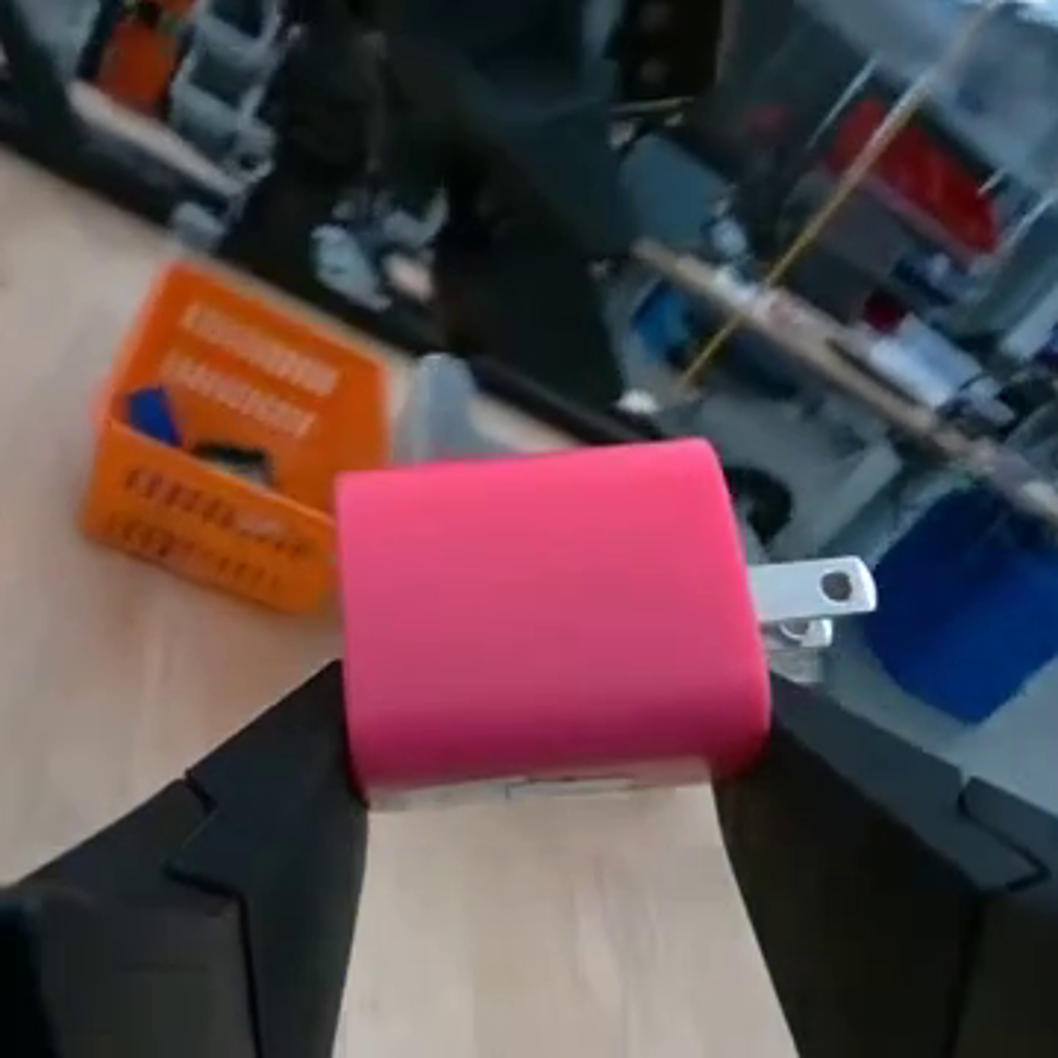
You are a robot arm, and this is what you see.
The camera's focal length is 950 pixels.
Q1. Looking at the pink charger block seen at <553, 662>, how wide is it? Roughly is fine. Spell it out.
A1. Four centimetres.

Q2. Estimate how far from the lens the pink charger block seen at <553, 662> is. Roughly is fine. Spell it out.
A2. Eight centimetres.

